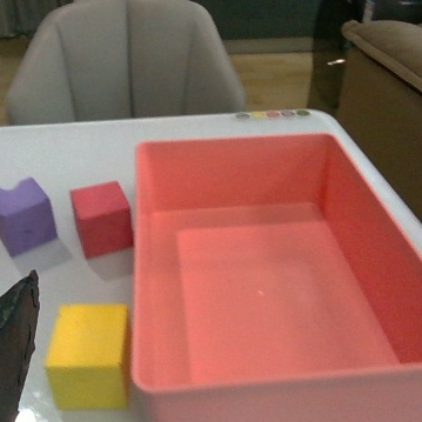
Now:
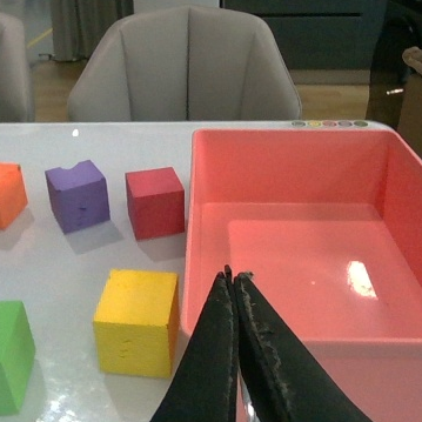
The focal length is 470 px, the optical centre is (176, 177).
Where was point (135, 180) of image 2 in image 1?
[80, 199]
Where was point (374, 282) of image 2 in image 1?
[319, 293]
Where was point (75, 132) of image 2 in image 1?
[15, 137]
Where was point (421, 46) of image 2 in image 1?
[359, 19]
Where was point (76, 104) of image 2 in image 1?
[15, 102]
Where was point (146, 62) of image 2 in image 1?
[86, 54]
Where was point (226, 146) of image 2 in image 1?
[170, 156]
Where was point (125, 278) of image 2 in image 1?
[75, 314]
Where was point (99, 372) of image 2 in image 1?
[55, 410]
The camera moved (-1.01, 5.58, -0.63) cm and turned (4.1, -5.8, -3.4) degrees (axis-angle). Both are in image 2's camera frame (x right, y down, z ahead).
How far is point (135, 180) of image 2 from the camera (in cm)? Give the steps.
Same point in image 1: (80, 199)
Lens distortion: small
With the camera's turn undone = (80, 199) rotated by (-4.1, 5.8, 3.4) degrees = (126, 228)
Disparity in y = 228 - 180 = 48 px
Pixels from centre = 228 - 177 = 51 px
Depth = (focal length * move down - pixels from centre * move ahead) / disparity = (470 * 5.58 - 51 * (-0.63)) / 48 = (2622.6 - (-32.13)) / 48 = 2654.73 / 48 = 55.3 cm
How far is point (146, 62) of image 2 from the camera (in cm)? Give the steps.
Same point in image 1: (86, 54)
Lens distortion: small
With the camera's turn undone = (86, 54) rotated by (-4.1, 5.8, 3.4) degrees = (142, 87)
Disparity in y = 87 - 62 = 25 px
Pixels from centre = 87 - 177 = -90 px
Depth = (focal length * move down - pixels from centre * move ahead) / disparity = (470 * 5.58 - (-90) * (-0.63)) / 25 = (2622.6 - 56.7) / 25 = 2565.9 / 25 = 102.6 cm
